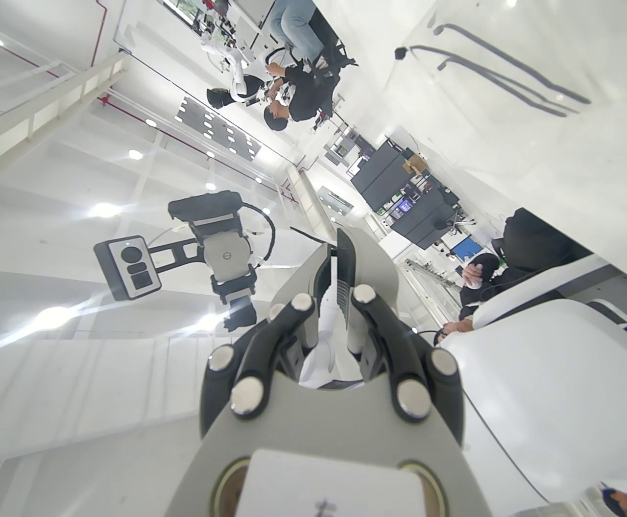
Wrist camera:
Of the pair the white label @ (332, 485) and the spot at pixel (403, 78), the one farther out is the spot at pixel (403, 78).
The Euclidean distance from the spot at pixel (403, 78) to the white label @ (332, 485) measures 0.3 metres.
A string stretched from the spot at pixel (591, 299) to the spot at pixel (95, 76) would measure 7.5 metres.
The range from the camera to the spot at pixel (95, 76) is 4.4 metres.
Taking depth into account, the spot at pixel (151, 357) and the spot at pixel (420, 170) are 5.7 metres apart.
